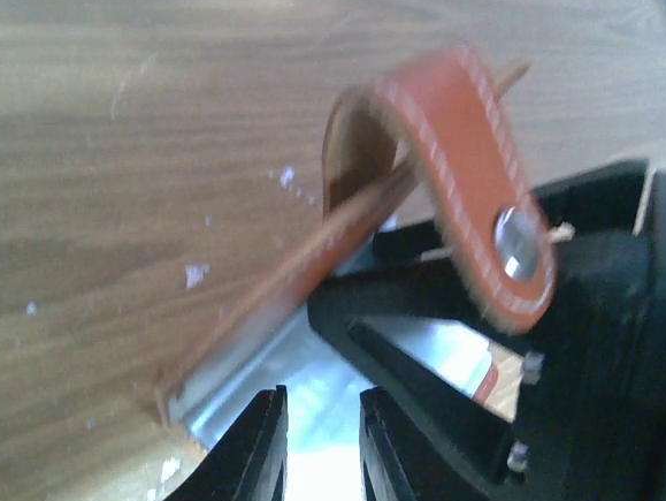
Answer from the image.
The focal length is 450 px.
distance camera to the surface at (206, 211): 0.133 m.
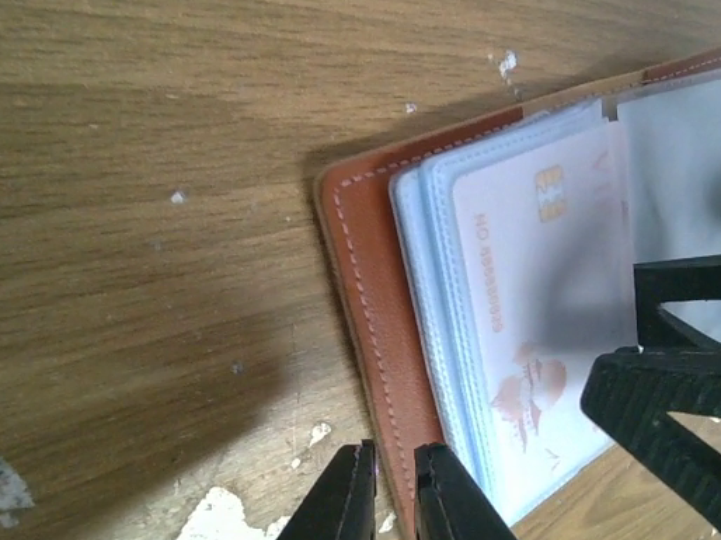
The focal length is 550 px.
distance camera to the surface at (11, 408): 0.082 m.
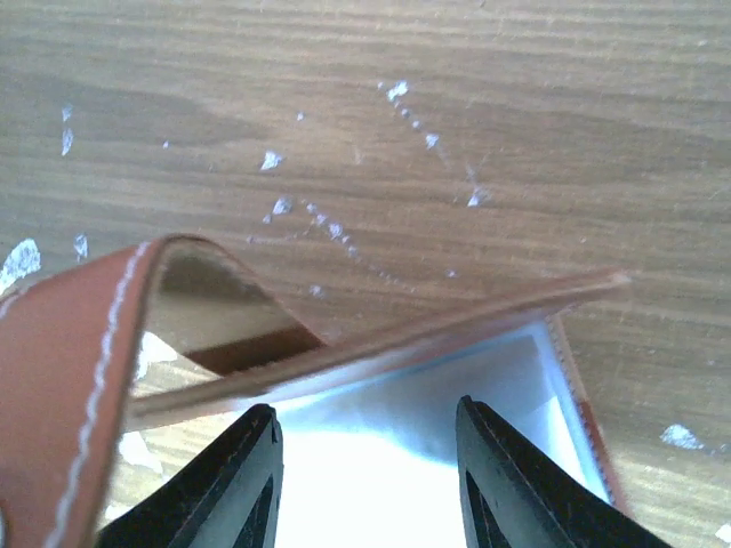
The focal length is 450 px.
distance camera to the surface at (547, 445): 0.120 m.
